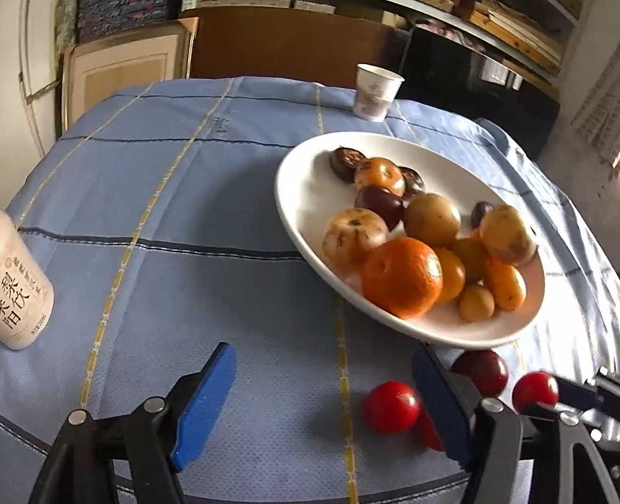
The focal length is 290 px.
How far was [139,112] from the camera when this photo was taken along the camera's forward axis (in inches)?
13.76

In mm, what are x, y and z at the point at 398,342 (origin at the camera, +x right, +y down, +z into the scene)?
(59, 60, 180)

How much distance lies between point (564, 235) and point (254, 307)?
47.8 cm

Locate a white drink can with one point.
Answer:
(1, 284)

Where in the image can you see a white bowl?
(300, 227)

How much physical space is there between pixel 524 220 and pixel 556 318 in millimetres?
155

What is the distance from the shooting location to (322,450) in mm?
129

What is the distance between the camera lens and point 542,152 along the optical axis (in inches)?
48.22

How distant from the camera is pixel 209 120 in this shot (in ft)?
1.143

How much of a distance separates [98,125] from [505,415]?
50.2cm

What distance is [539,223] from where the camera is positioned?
0.337 m

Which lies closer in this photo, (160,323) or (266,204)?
(160,323)

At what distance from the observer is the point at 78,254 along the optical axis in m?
0.181

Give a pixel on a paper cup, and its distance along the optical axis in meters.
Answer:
(375, 93), 0.392 meters

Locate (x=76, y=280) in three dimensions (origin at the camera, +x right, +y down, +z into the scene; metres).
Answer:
(-0.178, 0.017, 0.166)

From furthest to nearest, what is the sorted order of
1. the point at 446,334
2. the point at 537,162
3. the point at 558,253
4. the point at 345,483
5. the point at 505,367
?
the point at 537,162, the point at 558,253, the point at 446,334, the point at 505,367, the point at 345,483

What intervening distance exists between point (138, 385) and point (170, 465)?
0.107m

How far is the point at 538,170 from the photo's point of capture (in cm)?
46.7

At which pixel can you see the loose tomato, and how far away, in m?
(389,406), 0.127 m

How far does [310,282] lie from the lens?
20.2 centimetres

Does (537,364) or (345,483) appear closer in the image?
(345,483)
